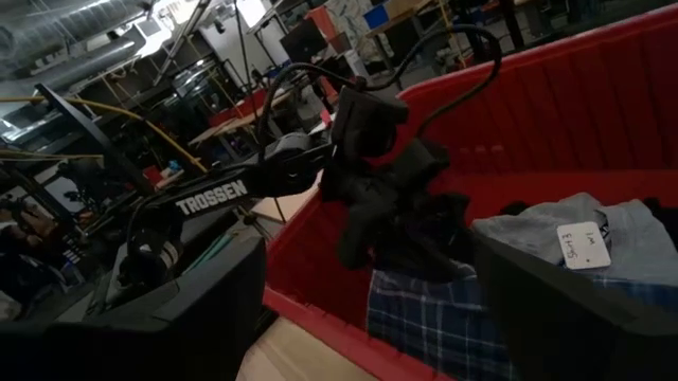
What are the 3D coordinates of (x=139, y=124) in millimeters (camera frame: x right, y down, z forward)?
(-669, -228, 1140)

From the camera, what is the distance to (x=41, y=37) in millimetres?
3272

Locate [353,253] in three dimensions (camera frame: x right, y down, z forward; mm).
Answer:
(10, 52, 304)

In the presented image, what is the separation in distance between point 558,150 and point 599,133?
0.189 ft

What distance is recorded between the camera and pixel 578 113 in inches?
18.14

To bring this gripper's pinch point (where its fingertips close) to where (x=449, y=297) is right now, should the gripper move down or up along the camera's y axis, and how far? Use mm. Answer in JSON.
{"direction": "down", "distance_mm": 70}

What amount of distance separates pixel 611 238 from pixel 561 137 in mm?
207

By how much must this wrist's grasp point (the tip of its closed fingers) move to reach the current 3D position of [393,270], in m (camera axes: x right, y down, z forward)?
(0.037, 0.052, 0.211)

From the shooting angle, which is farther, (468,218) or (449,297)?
(468,218)

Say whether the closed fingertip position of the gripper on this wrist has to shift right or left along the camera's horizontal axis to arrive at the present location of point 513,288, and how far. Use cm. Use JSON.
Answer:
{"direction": "right", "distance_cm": 3.3}

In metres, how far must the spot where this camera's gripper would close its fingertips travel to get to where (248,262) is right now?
0.039

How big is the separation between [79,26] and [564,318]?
4617 mm

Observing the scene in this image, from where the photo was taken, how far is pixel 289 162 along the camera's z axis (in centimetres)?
37.9

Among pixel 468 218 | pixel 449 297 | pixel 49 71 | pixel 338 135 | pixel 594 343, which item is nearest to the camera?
pixel 594 343

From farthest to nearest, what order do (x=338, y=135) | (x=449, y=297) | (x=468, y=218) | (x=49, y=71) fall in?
(x=49, y=71)
(x=468, y=218)
(x=338, y=135)
(x=449, y=297)

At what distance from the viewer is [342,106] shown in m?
0.364

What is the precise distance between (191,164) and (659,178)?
1.291 meters

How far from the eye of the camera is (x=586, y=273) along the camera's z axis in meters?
0.329

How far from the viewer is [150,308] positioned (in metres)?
0.064

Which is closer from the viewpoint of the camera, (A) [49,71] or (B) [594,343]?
(B) [594,343]

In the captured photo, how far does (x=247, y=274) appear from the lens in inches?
3.59

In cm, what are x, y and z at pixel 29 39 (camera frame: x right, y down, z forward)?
(-291.6, -143.4, 321.9)

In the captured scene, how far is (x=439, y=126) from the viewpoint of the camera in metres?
0.628

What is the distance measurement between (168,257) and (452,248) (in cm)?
36.1

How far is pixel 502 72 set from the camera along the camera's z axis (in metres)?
0.496

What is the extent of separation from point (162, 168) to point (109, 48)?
5.694 feet

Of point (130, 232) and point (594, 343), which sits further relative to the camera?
point (130, 232)
